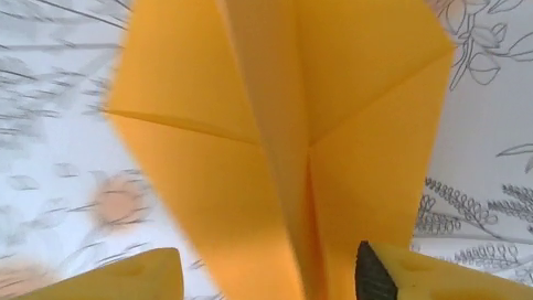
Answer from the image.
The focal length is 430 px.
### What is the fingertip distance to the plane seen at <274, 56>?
The fingertips are 5.0 centimeters from the plane seen at <274, 56>.

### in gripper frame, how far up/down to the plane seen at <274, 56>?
In gripper coordinates, the vertical correction needed to align with the plane seen at <274, 56> is 3.5 centimeters up.

